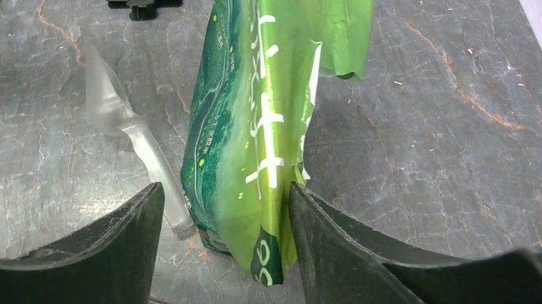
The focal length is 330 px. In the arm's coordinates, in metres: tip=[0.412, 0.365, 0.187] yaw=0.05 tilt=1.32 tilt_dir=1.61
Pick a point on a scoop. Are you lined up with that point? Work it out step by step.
Scoop: at (114, 119)
Spot straight below the gripper: (225, 200)
Error right in the image ≈ -0.106 m
Error up in the image ≈ 0.117 m
Image right, in the arm's axes = (cos(yaw), sin(yaw)) = (cos(0.05), sin(0.05)) = (0.999, 0.050)
Image up, in the arm's axes = (-sin(yaw), cos(yaw)) = (-0.050, 0.999)
Move = error right × image right + error up × image up = -0.106 × (0.999, 0.050) + 0.117 × (-0.050, 0.999) = (-0.112, 0.112) m
New position = tip + move = (0.412, 0.365) + (-0.112, 0.112) = (0.300, 0.477) m
Distance to move = √((-0.112)² + 0.112²) = 0.158 m
Lined up (within 0.02 m)? 0.158 ≥ 0.02, so no
